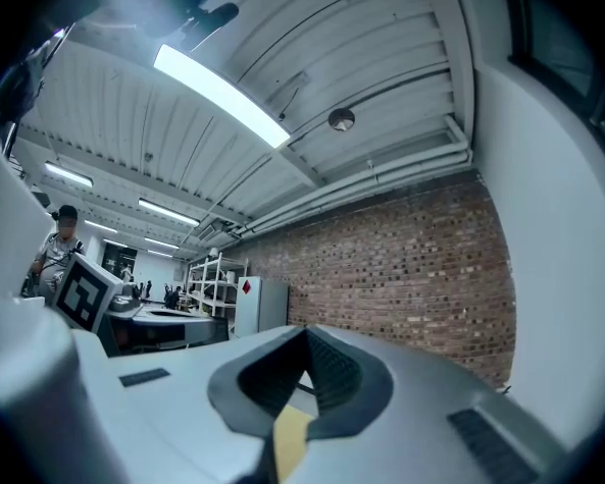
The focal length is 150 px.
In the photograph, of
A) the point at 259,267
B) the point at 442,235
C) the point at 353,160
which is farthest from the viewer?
the point at 259,267

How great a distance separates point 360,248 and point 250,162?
167.5cm

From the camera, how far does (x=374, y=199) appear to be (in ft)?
5.588

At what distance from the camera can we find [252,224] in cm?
256.9

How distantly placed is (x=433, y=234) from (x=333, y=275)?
116.7cm

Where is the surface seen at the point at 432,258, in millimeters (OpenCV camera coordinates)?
(1196, 144, 1157)

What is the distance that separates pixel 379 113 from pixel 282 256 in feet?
7.329

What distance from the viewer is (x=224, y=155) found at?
5.292ft

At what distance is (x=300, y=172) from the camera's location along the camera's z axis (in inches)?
65.43

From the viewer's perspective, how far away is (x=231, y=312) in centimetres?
299.4

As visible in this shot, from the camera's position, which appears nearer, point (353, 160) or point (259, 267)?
point (353, 160)

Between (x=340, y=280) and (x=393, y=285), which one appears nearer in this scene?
(x=393, y=285)

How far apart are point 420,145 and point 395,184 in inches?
22.19

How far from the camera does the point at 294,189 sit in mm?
2252

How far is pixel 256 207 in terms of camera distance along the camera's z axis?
2.760 m

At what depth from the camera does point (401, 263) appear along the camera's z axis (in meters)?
1.335

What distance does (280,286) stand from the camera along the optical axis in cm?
199.9

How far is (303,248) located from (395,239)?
1.236 meters

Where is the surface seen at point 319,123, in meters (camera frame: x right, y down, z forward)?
(0.155, -1.129, 1.260)

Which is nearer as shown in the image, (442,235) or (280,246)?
(442,235)

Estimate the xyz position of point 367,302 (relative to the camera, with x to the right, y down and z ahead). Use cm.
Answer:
(67.1, 62.1, 144.2)

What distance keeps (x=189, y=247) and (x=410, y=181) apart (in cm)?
549.2

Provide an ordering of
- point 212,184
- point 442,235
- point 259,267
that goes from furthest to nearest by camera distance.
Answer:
point 259,267 → point 212,184 → point 442,235
